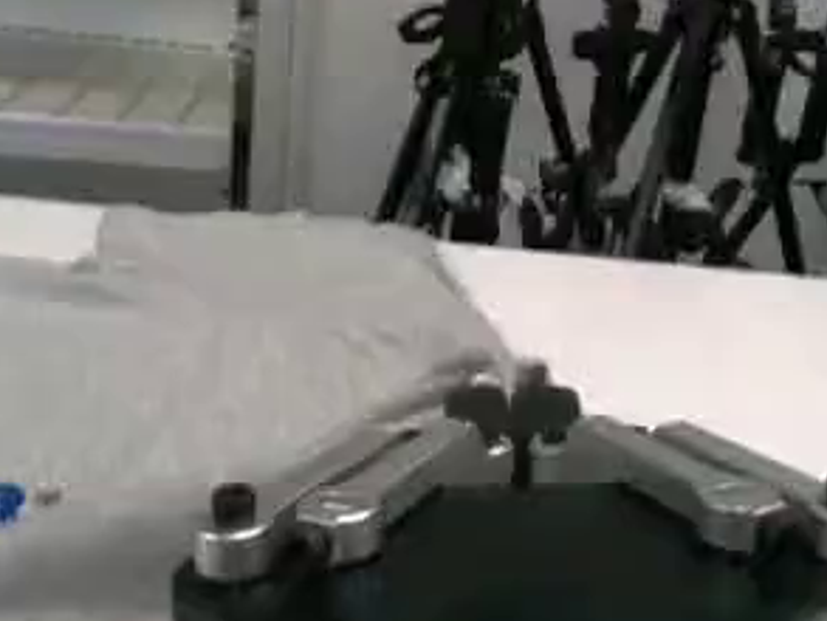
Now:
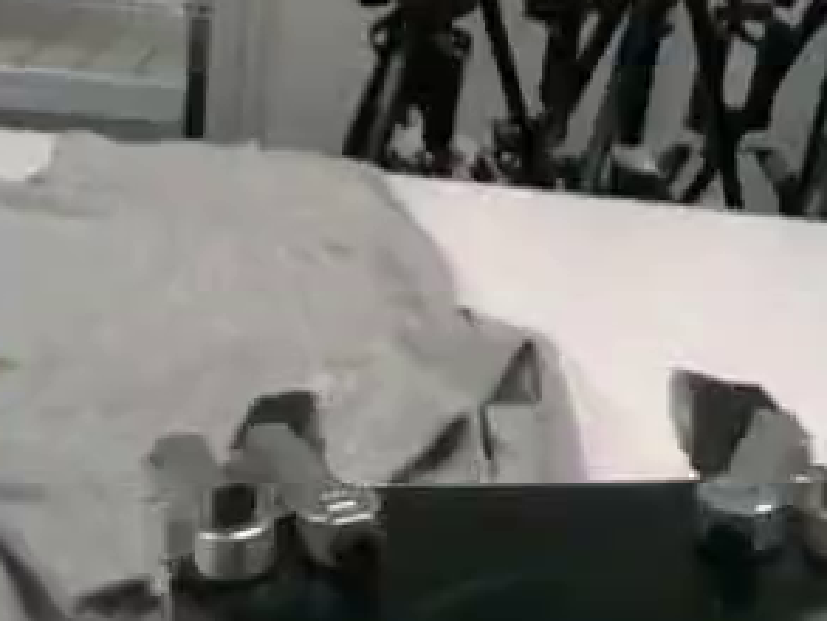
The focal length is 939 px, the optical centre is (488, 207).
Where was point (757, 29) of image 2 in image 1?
[810, 60]
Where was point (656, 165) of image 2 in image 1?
[707, 200]
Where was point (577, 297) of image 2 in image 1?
[645, 390]
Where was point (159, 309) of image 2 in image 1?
[208, 418]
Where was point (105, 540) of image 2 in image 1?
out of view
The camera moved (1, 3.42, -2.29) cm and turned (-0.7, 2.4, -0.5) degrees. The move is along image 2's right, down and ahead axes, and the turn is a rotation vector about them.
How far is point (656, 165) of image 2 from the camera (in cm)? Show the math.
Match in image 1: (707, 200)
Lens distortion: small
Without the rotation = (707, 200) rotated by (0.7, -2.4, 0.5) degrees = (666, 190)
Shift in y = 190 − 165 = 25 px
Pixels from centre = 190 − 207 = -17 px
Depth = (focal length × move down − pixels from centre × move ahead) / shift = (939 × 3.42 − (-17) × (-2.29)) / 25 = (3211.38 − 38.93) / 25 = 3172.45 / 25 = 126.9 cm
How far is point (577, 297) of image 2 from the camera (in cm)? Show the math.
Match in image 1: (645, 390)
Lens distortion: small
Without the rotation = (645, 390) rotated by (0.7, -2.4, 0.5) degrees = (603, 378)
Shift in y = 378 − 297 = 81 px
Pixels from centre = 378 − 207 = 171 px
Depth = (focal length × move down − pixels from centre × move ahead) / shift = (939 × 3.42 − 171 × (-2.29)) / 81 = (3211.38 − (-391.59)) / 81 = 3602.97 / 81 = 44.5 cm
